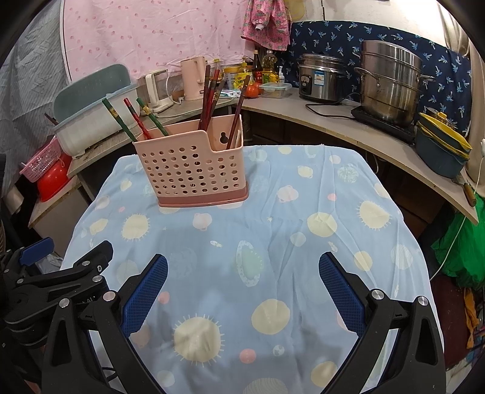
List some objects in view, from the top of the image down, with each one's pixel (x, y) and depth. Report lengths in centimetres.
pink electric kettle: [193, 69]; 74.9 cm
chopstick: [211, 89]; 26.9 cm
clear plastic container: [279, 90]; 82.1 cm
pink plastic basket: [190, 166]; 29.6 cm

